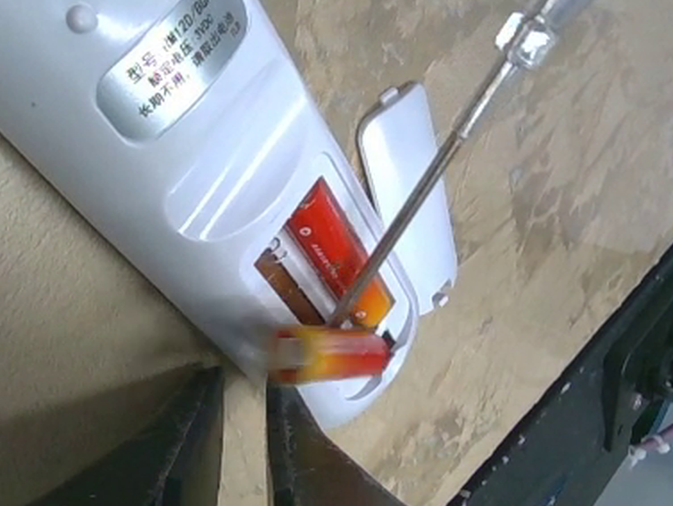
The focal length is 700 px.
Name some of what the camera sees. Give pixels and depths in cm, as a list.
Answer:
- white cover (398, 140): 17.4 cm
- white remote control (99, 52): 8.8 cm

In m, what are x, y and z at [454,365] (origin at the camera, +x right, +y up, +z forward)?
(0.040, -0.039, 0.243)

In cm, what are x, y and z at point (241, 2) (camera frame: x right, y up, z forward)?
(-1.4, 3.7, 10.3)

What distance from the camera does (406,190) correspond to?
7.16 inches

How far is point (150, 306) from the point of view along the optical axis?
0.131 meters

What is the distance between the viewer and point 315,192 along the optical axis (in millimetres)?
129

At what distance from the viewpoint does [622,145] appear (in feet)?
1.022

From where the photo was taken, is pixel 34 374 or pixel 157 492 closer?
pixel 157 492

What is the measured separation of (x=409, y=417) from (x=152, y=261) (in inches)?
5.33

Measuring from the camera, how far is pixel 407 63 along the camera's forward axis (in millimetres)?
174

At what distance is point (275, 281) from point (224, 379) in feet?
0.108

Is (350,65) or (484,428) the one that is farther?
(484,428)

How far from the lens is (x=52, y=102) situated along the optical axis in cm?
8.7

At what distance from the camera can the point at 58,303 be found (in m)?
0.115

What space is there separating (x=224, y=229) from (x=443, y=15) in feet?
0.323

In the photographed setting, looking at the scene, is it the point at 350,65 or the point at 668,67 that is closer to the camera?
the point at 350,65

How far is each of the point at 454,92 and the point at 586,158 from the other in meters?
0.110

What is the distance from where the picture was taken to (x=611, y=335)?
0.369 meters
